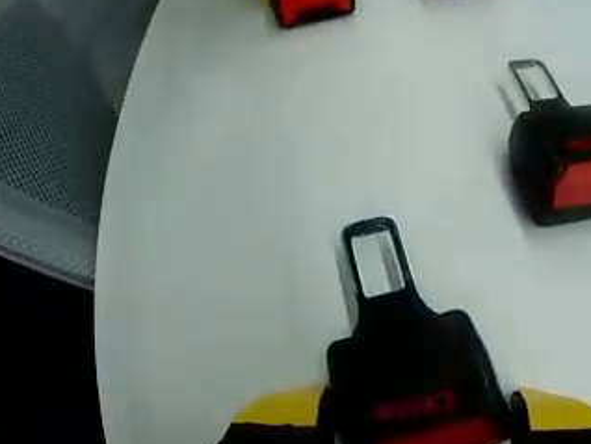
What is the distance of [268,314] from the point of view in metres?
0.150

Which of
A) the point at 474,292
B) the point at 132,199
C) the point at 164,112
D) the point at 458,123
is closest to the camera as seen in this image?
the point at 474,292

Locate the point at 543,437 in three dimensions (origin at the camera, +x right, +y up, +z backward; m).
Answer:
(0.052, -0.050, -0.066)

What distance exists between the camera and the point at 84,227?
200 mm

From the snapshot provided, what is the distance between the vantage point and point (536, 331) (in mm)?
120

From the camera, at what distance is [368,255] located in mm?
151

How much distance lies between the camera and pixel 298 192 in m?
0.174

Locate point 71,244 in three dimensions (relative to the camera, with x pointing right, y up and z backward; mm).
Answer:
(-120, -11, -184)

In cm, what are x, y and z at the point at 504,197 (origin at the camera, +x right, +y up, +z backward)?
(8.7, 1.1, -14.8)

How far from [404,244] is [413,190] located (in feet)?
0.084

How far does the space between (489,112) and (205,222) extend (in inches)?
5.75

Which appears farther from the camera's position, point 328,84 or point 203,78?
point 203,78

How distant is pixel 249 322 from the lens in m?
0.151

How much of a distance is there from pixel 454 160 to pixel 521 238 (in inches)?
1.84

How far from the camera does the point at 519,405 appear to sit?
0.088 m

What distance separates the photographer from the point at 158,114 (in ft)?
0.742

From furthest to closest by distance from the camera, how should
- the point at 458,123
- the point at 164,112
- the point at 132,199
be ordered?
the point at 164,112 > the point at 132,199 > the point at 458,123

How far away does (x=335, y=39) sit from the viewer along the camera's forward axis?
0.223m

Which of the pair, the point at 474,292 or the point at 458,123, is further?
the point at 458,123

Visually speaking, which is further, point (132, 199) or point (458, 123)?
point (132, 199)

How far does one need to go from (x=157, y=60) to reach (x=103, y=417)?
0.745ft

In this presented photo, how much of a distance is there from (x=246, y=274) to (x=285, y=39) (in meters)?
0.154

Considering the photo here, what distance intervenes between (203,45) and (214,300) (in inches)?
7.16
